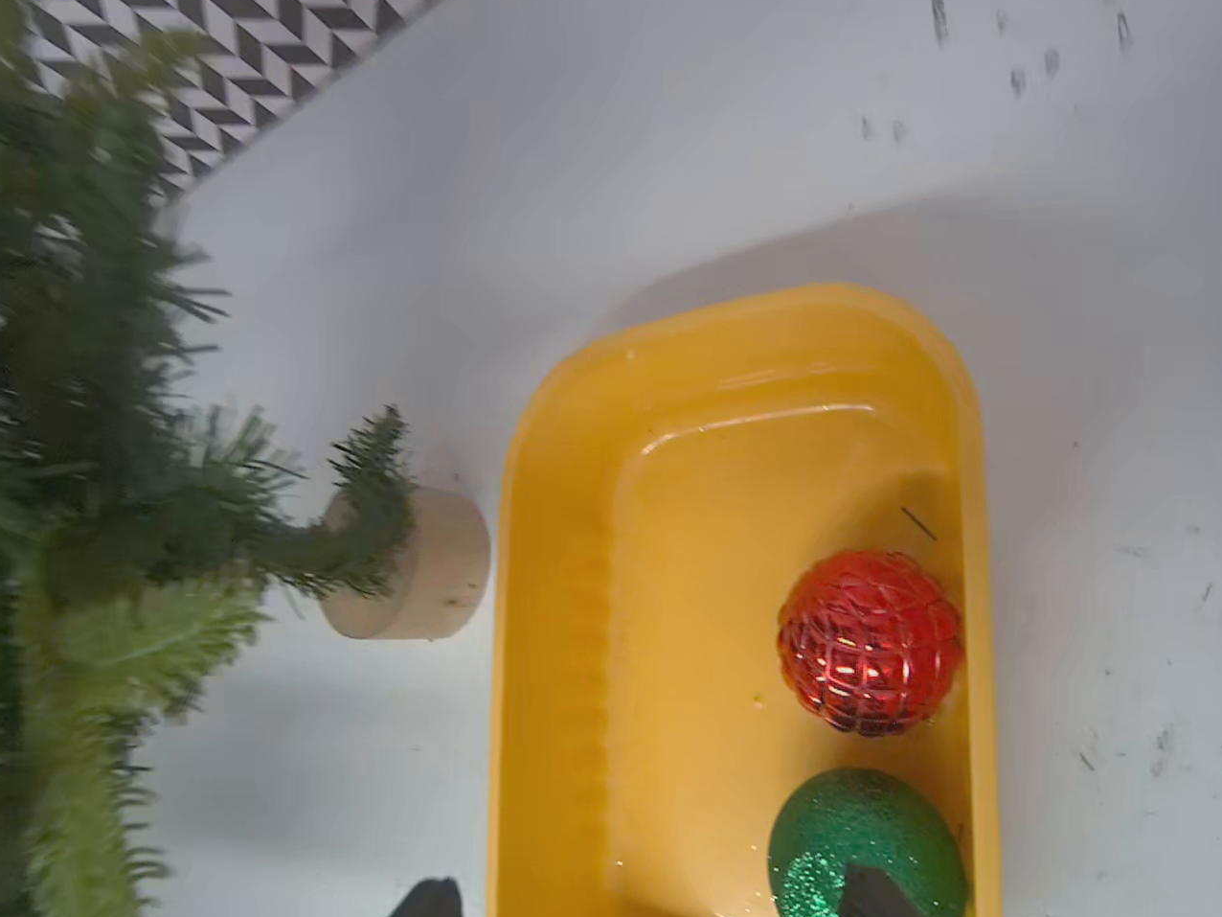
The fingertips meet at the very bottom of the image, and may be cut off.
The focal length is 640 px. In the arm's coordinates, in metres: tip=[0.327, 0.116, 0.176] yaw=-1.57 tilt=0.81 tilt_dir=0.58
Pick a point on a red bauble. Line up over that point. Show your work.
Red bauble: at (871, 628)
Spot straight below the gripper: (805, 782)
Error right in the image ≈ 0.023 m
Error up in the image ≈ 0.044 m
Image right, in the arm's axes = (cos(yaw), sin(yaw)) = (cos(-1.57), sin(-1.57)) = (0.001, -1.000)
Image up, in the arm's axes = (-sin(yaw), cos(yaw)) = (1.000, 0.001)
Move = error right × image right + error up × image up = 0.023 × (0.001, -1.000) + 0.044 × (1.000, 0.001) = (0.044, -0.023) m
New position = tip + move = (0.327, 0.116) + (0.044, -0.023) = (0.371, 0.093) m
Distance to move = √(0.044² + (-0.023)²) = 0.050 m
Already lined up (within 0.02 m)? 0.050 ≥ 0.02, so no
